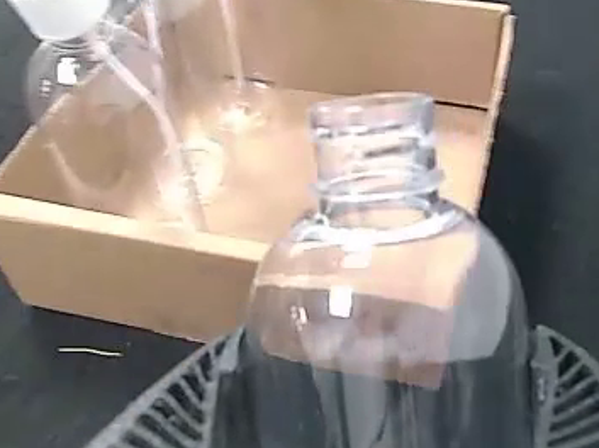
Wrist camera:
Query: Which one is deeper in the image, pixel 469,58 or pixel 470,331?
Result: pixel 469,58
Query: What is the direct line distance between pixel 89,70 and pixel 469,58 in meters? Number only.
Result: 0.158
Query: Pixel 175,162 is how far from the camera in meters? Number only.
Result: 0.257
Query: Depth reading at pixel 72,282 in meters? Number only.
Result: 0.261
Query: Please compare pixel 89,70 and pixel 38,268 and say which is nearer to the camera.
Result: pixel 89,70
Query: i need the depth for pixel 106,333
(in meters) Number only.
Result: 0.269
